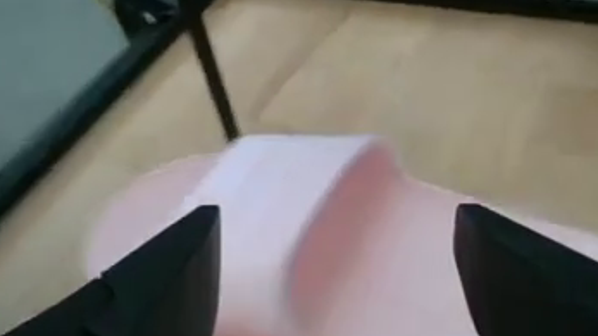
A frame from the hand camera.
Find a pink slide. Give the pixel, then the depth in cm.
316,233, 20.6 centimeters
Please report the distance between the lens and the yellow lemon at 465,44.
The camera can't see the yellow lemon from here.
is point 216,197 more distant from the lens than point 269,128
no
